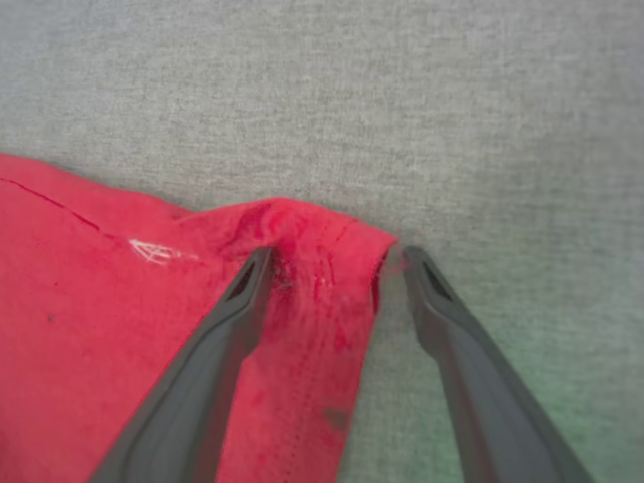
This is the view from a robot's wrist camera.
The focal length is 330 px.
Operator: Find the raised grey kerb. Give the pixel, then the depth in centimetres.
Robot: I don't see any raised grey kerb in this image.
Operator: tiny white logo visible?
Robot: Yes.
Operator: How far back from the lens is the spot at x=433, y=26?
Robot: Roughly 10 cm.
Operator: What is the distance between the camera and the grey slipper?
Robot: This photo doesn't show any grey slipper.
